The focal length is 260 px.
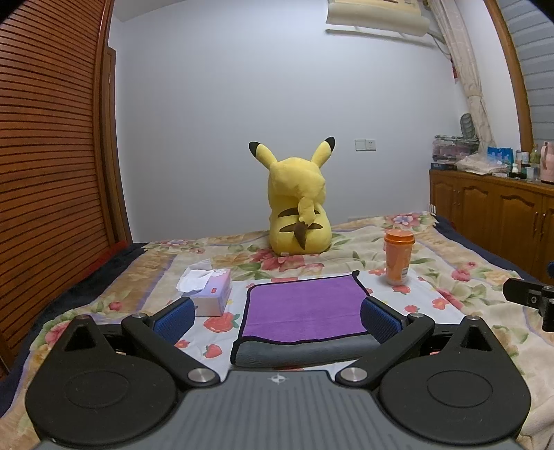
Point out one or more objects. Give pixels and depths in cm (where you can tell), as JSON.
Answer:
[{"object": "orange cup", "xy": [398, 255], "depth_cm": 59.6}, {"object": "tissue box", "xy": [208, 289], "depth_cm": 56.5}, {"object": "yellow Pikachu plush", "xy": [297, 211], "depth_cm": 92.3}, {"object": "wooden cabinet", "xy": [495, 221], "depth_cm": 115.7}, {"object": "purple towel", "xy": [304, 308], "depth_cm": 56.1}, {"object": "slatted wardrobe", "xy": [52, 173]}]

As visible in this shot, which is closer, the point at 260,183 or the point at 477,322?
the point at 477,322

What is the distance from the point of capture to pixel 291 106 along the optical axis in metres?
1.73

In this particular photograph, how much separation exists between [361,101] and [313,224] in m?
1.39

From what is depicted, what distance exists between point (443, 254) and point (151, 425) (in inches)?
38.87

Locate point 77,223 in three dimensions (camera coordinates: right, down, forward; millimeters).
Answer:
(-725, -60, 705)

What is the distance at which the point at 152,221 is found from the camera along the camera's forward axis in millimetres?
1926

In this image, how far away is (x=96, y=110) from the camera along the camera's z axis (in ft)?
2.53

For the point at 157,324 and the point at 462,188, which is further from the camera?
the point at 462,188

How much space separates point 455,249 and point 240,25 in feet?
6.98

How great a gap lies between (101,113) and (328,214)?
166.4 cm

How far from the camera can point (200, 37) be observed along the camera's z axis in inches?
59.66

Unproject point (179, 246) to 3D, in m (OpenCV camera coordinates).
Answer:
(-0.452, 0.028, 1.093)

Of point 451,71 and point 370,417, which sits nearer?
point 370,417

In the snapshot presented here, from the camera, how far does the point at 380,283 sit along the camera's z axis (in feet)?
2.11

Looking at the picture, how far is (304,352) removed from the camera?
39.8cm

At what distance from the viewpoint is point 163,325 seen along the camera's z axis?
0.348ft

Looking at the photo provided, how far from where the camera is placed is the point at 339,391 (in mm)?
54
